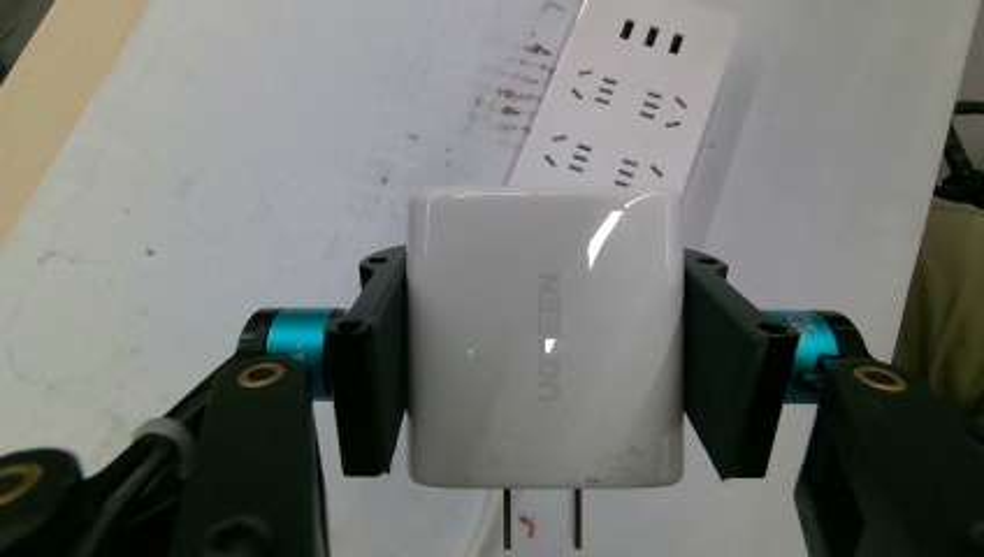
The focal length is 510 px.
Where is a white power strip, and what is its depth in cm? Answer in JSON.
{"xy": [623, 114], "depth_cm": 27.0}
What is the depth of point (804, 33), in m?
0.304
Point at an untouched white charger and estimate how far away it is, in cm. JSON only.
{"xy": [544, 268], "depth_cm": 8.9}
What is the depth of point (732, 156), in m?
0.290
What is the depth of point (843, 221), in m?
0.278
